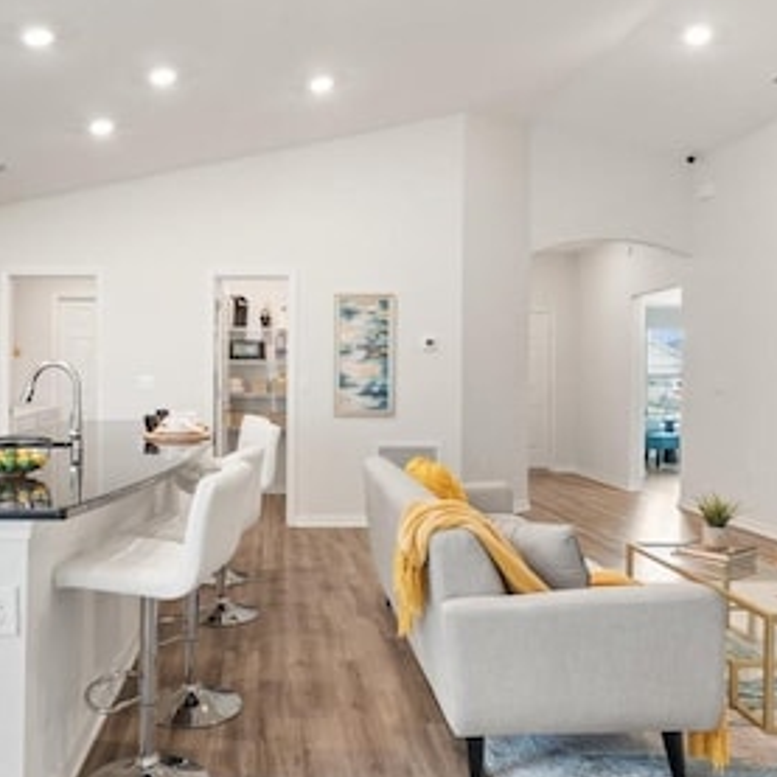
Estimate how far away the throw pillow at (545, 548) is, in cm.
277.3
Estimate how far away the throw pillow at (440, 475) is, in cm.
387.3
